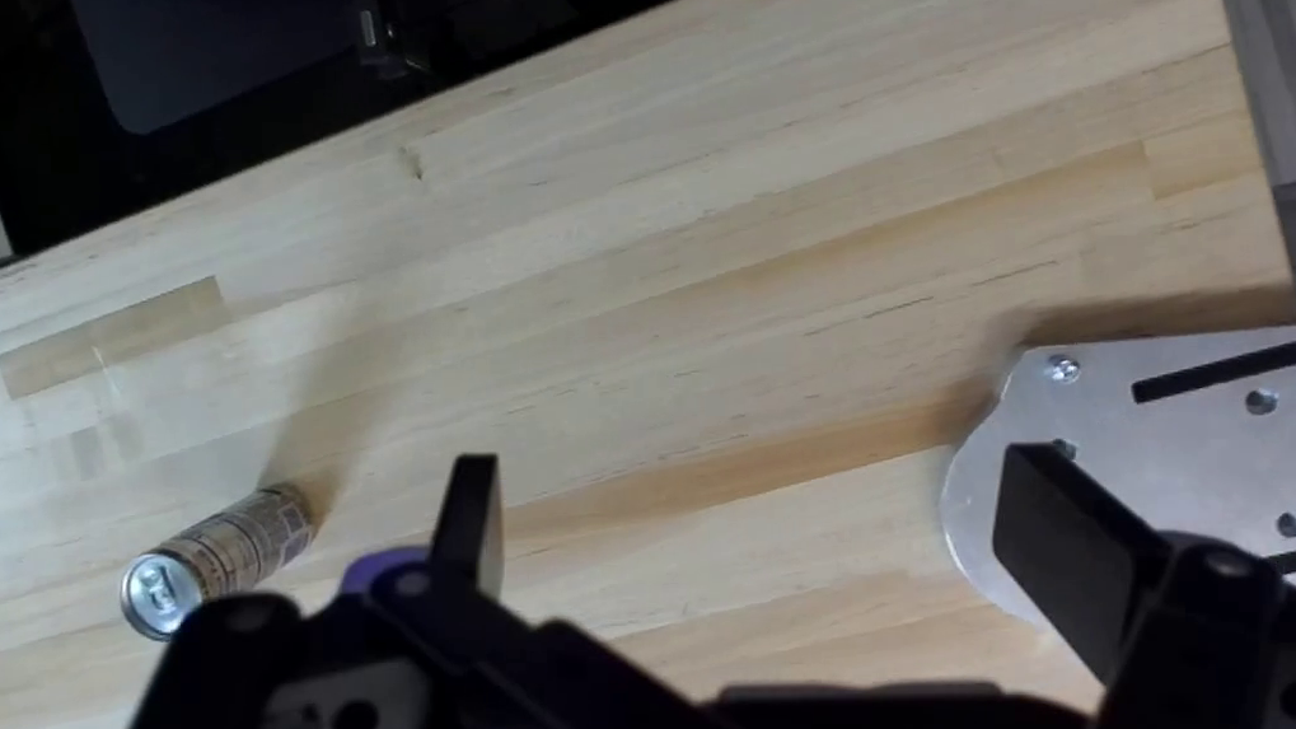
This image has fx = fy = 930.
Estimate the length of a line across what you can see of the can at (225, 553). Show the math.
Real span ≈ 13.6 cm
Opposite edges: (125, 615), (307, 504)
Apparent span = √((307 - 125)² + (615 - 504)²) = 213 px
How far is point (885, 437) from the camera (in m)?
0.550
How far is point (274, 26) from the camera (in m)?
0.562
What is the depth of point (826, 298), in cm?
54.4
